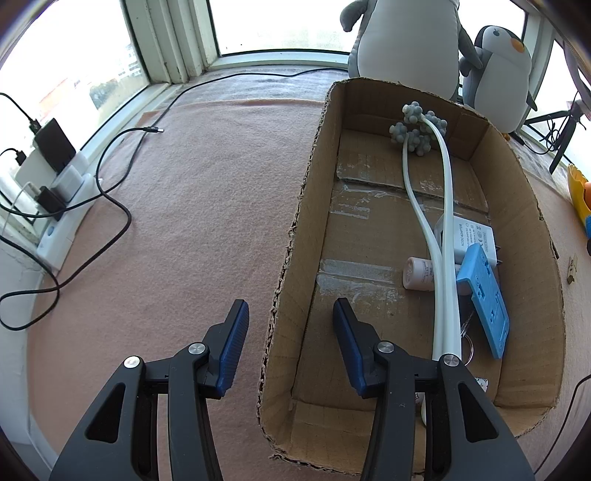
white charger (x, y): x=471, y=237
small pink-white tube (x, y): x=419, y=274
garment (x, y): not visible
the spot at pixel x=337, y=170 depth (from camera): 18.0 cm
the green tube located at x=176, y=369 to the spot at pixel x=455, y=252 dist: no green tube in this image
